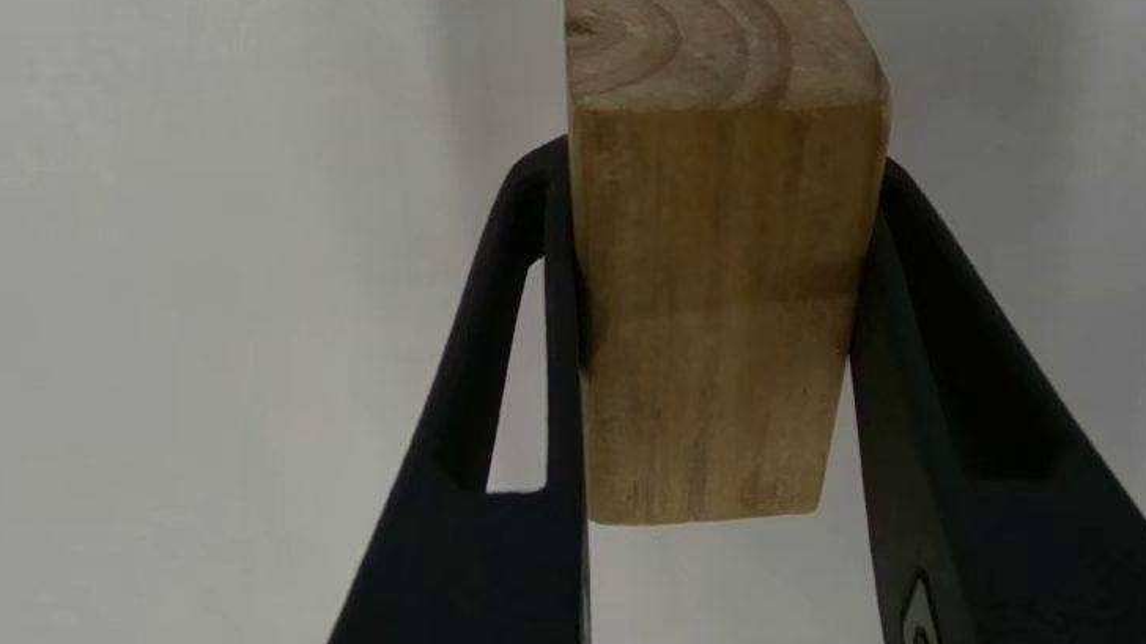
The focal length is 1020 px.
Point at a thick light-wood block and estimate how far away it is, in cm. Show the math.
Position in the image: (718, 266)
Edge pixels: (577, 248), (868, 242)
Span in the image = √((868 - 577)² + (248 - 242)²) = 291 px
Actual span ≈ 2.9 cm
Depth = focal length · actual span / span in the image = 1020 · 2.9 / 291 = 10.2 cm
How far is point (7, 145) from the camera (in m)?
0.155
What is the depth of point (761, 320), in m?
0.105
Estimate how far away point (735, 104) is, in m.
0.092
